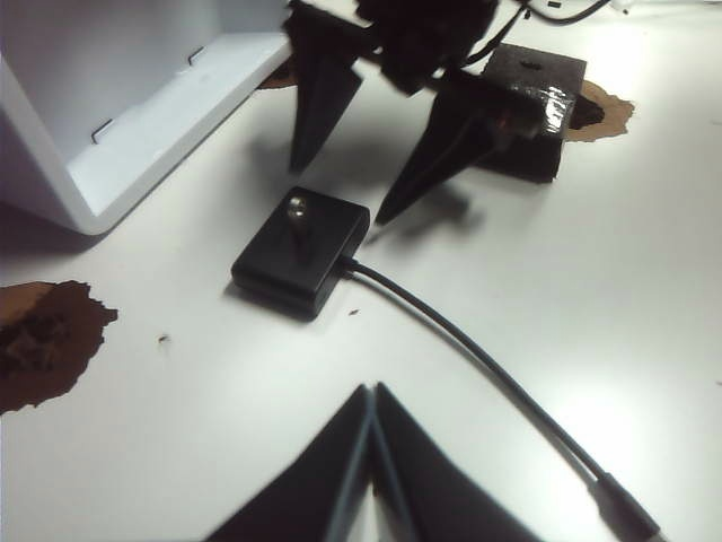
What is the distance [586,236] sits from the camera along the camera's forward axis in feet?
1.00

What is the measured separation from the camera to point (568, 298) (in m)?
0.28

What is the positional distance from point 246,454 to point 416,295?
4.56 inches

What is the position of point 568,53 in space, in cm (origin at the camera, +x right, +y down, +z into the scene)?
(16.4, -18.2, 42.9)

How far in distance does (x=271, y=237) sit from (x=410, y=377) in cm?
10.6

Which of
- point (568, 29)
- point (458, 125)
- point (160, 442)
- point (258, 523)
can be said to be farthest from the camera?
point (568, 29)

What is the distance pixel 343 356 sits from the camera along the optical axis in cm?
25.6

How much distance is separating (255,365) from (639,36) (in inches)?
16.68

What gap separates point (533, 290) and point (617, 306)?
0.04 m

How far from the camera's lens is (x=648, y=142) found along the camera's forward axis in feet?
1.17

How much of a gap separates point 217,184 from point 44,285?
115mm

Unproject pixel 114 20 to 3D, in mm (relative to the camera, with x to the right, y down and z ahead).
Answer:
(-158, -156, 318)

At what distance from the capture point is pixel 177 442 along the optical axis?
23.5 centimetres

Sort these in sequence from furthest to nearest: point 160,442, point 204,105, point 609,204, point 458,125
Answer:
1. point 204,105
2. point 609,204
3. point 458,125
4. point 160,442

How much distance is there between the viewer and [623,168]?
0.34 metres

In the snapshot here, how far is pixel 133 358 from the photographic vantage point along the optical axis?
0.26 metres

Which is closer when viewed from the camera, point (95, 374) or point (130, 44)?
point (95, 374)

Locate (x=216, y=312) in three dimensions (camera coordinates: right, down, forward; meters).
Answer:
(-0.083, 0.021, 0.276)

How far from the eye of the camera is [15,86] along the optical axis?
0.23 meters

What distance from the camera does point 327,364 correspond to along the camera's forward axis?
0.25m

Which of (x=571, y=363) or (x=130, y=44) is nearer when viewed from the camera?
(x=571, y=363)

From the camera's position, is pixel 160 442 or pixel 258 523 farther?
pixel 160 442

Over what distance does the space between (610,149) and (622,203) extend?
0.05 metres
